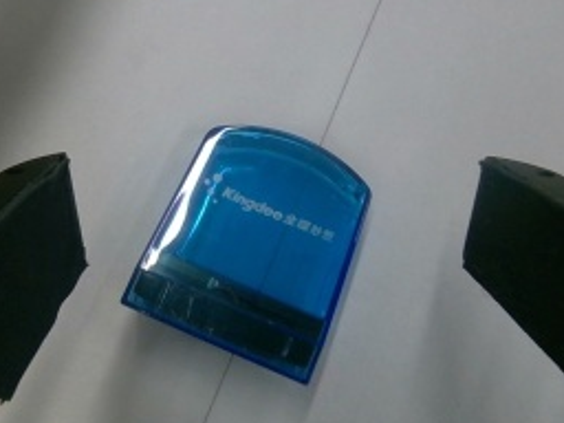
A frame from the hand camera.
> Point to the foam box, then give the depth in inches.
I don't see the foam box anywhere in the frame.
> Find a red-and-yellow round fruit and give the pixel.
I'd need a view that shows the red-and-yellow round fruit, and this one doesn't.
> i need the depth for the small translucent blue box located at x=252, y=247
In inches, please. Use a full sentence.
The distance from the camera to the small translucent blue box located at x=252, y=247 is 4.8in.
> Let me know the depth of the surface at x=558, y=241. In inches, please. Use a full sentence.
Looking through the camera, the surface at x=558, y=241 is about 3.2in away.
